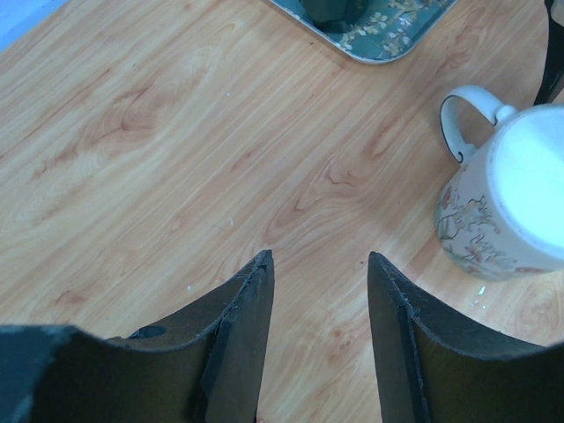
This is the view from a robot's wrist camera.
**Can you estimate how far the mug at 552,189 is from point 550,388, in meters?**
approx. 0.215 m

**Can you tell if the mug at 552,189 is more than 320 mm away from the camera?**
no

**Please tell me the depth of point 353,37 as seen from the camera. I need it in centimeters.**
approx. 37.0 cm

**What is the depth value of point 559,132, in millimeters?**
approx. 209 mm

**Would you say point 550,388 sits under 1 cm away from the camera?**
no

